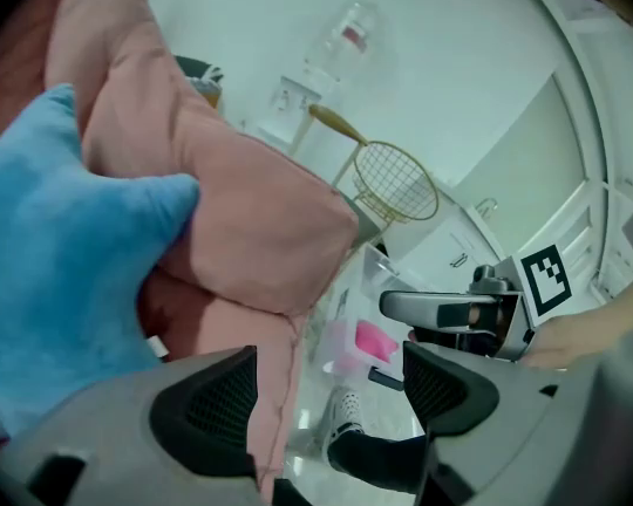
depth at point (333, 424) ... 435 millimeters
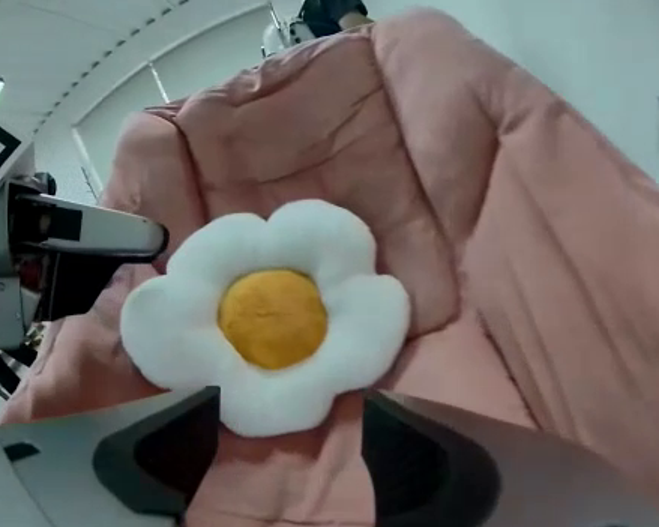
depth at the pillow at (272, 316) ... 234 millimeters
